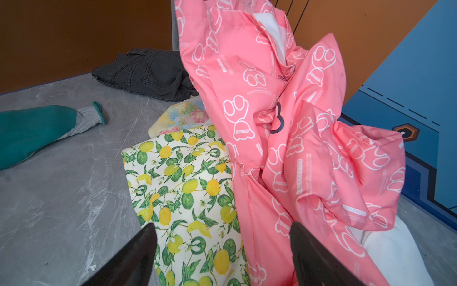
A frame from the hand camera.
the cloth at (x=148, y=72) in-plane gripper correction ... 184 mm left / 46 mm up
the pastel fabric at (x=318, y=172) offset from gripper (L/R) ... 104 mm right
the lemon-print fabric at (x=178, y=173) left or right of hand ... left
the lemon-print fabric at (x=178, y=173) depth estimate ... 260 mm
